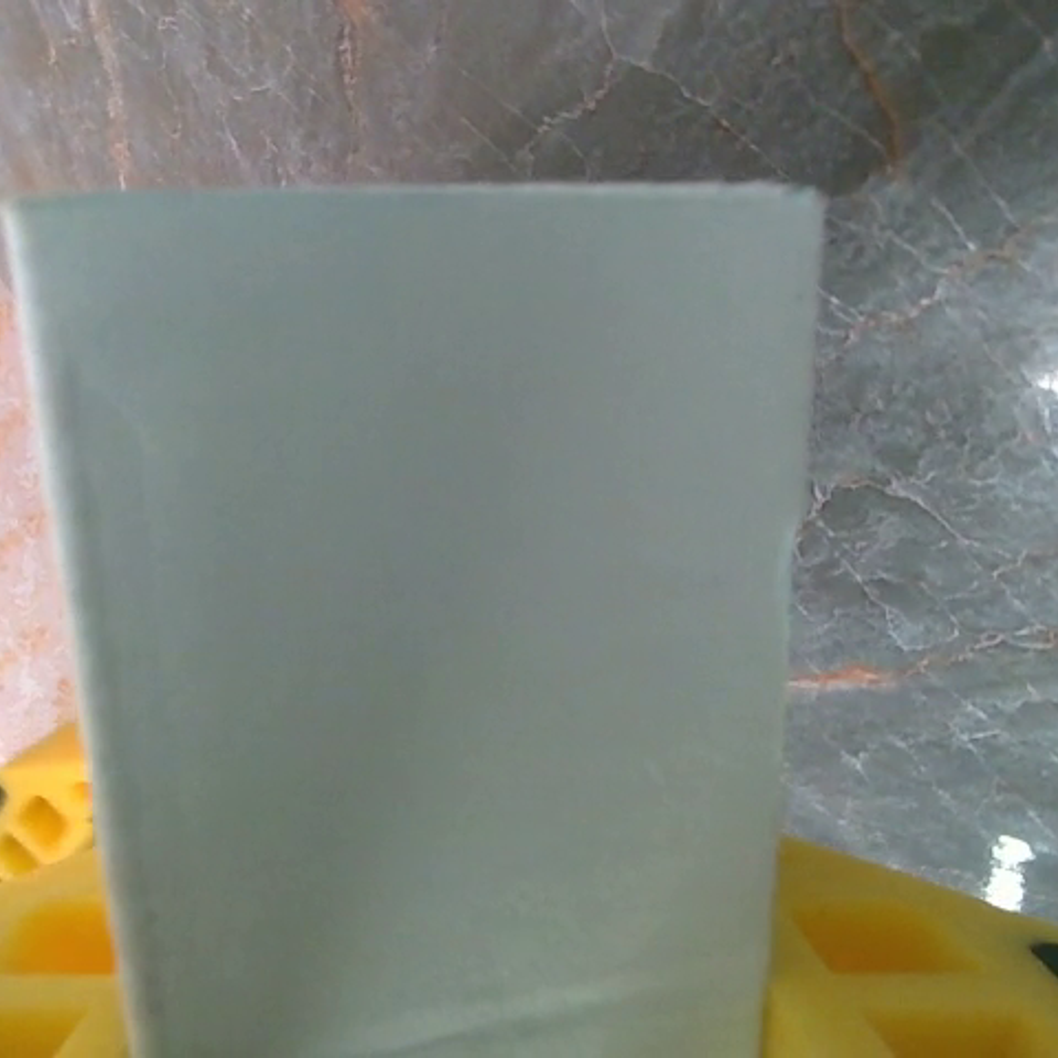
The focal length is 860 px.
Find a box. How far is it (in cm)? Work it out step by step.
Pixel: (422, 598)
Edge pixels: (71, 621), (787, 621)
Span in the image = 787 - 71 = 716 px
Real span ≈ 4.2 cm
Depth = focal length · real span / span in the image = 860 · 4.2 / 716 = 5.0 cm
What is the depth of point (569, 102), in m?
0.135
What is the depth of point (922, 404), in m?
0.125
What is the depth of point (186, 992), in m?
0.051
